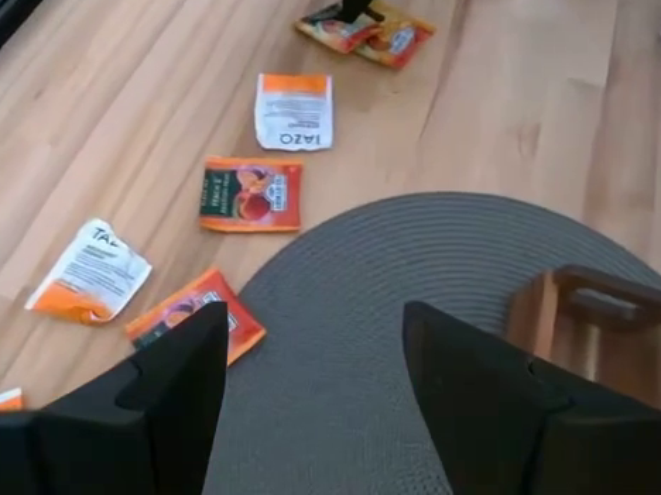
<question>With the orange sachet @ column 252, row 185 as reference, answer right or left: where is the wooden tray @ column 593, row 320 in the image? Answer in JSON.</question>
<answer>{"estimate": "right"}</answer>
<question>In the camera image, is the orange sachet up or down from the wooden tray @ column 593, row 320? Answer in JSON.</question>
<answer>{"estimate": "up"}</answer>
<question>Would 24 cm of travel straight ahead put the fingertips short of the wooden tray @ column 593, row 320? Answer in JSON.</question>
<answer>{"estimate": false}</answer>
